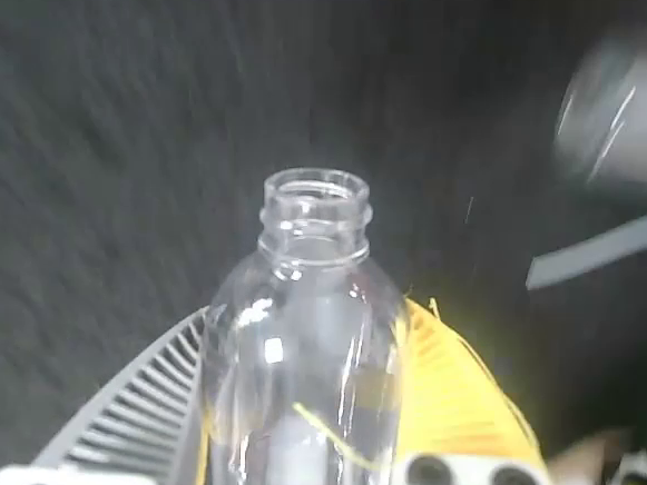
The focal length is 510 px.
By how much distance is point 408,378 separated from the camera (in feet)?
0.349

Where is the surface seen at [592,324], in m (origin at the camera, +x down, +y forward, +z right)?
(0.033, 0.212, 0.110)

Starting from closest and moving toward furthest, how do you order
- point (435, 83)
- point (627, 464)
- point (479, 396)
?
point (479, 396), point (435, 83), point (627, 464)

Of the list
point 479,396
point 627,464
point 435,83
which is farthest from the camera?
point 627,464

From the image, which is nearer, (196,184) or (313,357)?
(313,357)

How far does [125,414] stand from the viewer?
8.9 cm

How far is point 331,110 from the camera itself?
0.190m

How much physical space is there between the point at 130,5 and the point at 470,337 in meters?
0.185

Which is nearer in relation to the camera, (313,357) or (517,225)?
(313,357)

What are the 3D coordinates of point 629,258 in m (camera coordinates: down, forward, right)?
(0.006, 0.202, 0.119)

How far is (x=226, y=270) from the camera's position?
21.5cm

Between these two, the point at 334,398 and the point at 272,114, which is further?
the point at 272,114

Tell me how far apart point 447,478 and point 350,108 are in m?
0.142

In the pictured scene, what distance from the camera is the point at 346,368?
0.099m

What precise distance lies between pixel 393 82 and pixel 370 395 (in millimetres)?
123

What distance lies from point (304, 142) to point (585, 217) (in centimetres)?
11.1

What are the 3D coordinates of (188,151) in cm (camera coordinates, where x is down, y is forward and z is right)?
(-3.6, 19.9, -5.3)

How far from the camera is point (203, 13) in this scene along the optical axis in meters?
0.180

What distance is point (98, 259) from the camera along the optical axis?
0.713ft

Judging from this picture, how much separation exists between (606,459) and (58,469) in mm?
238

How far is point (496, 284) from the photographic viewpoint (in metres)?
0.209

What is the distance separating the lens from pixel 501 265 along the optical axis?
0.676ft

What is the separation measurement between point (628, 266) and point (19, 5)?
9.88 inches
